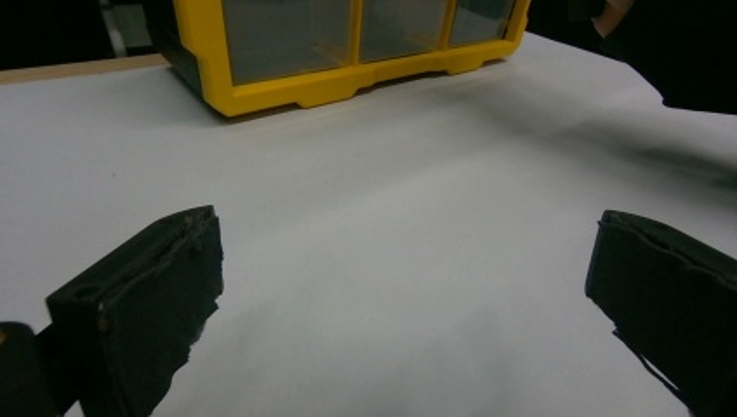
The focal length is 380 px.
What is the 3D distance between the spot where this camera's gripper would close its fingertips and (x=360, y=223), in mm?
107

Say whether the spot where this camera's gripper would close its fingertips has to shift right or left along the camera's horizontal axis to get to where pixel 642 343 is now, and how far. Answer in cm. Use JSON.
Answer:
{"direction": "right", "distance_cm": 4.6}

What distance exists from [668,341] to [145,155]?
0.28 m

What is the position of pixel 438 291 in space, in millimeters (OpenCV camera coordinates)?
(35, 41, 187)

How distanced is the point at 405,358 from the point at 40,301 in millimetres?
157

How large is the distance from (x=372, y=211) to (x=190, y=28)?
16.4cm

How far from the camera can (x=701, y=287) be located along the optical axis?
63 mm

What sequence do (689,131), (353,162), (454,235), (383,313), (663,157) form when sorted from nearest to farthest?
(383,313), (454,235), (353,162), (663,157), (689,131)

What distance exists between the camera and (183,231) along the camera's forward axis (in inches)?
2.91

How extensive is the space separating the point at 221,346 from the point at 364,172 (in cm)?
14.5

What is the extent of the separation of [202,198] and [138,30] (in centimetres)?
149.6

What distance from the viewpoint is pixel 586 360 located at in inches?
6.56

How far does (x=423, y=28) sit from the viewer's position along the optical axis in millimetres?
378

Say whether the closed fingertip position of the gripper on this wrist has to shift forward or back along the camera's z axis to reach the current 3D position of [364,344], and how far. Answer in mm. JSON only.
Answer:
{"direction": "forward", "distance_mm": 47}

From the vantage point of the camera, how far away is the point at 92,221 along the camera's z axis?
198mm

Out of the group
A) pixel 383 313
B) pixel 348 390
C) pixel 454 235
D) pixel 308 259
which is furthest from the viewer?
pixel 454 235

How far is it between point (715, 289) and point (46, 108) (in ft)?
1.25

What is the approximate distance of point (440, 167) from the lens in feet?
0.90

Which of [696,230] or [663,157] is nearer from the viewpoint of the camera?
[696,230]

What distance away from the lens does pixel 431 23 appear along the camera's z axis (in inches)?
15.03

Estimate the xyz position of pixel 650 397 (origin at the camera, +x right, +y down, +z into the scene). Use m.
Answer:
(0.118, 0.079, 0.157)

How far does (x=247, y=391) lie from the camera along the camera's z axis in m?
0.14

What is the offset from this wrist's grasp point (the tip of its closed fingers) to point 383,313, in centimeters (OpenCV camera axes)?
(-0.3, 4.1, 6.0)

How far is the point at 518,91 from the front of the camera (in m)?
0.41

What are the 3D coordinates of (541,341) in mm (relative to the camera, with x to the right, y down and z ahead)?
(79, 61, 172)

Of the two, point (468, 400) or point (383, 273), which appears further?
point (383, 273)

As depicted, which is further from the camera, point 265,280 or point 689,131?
point 689,131
